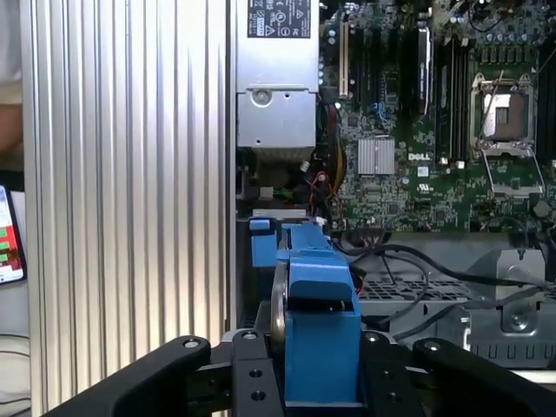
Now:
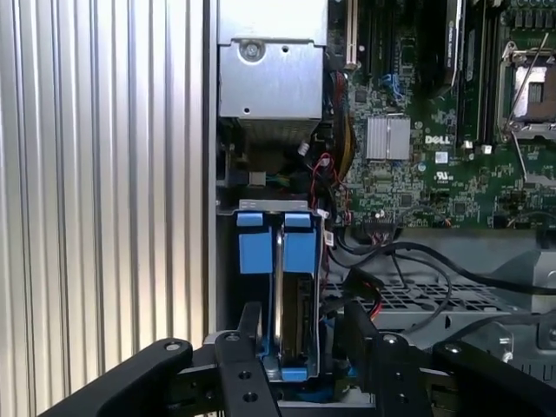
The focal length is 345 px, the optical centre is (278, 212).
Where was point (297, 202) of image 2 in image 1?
[298, 211]
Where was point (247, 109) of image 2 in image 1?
[258, 141]
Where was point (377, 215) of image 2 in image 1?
[368, 222]
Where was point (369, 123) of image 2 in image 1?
[360, 144]
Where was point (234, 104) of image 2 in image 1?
[249, 137]
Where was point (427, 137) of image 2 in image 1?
[410, 155]
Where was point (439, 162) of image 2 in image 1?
[421, 175]
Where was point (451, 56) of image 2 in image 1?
[423, 91]
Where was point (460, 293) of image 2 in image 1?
[440, 287]
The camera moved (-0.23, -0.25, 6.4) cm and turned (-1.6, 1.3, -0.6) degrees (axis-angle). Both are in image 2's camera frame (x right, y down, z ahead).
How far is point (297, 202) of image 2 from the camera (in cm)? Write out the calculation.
Same point in image 1: (298, 211)
Lens distortion: small
With the camera's turn undone = (298, 211) rotated by (1.6, -1.3, 0.6) degrees = (290, 202)
Disparity in x = 290 - 297 = -7 px, too small to triangulate
Estimated depth: about 22.3 cm
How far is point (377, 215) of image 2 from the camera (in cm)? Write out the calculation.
Same point in image 1: (368, 222)
Lens distortion: small
With the camera's turn undone = (368, 222) rotated by (1.6, -1.3, 0.6) degrees = (360, 213)
Disparity in x = 360 - 377 = -17 px
Pixels from centre = 360 - 278 = 82 px
Depth = (focal length * move right - pixels from centre * move ahead) / disparity = (345 * (-0.23) - 82 * 6.4) / (-17) = (-79.35 - 524.8) / (-17) = -604.15 / (-17) = 35.5 cm
